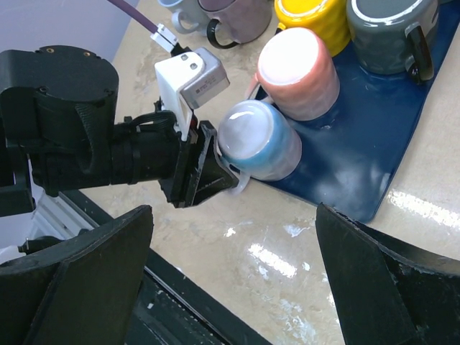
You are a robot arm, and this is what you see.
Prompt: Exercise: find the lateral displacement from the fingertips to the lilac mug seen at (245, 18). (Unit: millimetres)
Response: right by 15 mm

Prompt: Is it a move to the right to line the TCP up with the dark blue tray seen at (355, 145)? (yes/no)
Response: yes

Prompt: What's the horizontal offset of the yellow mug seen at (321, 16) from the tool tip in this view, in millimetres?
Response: right by 99 mm

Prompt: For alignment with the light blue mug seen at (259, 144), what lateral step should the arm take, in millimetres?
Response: right by 28 mm

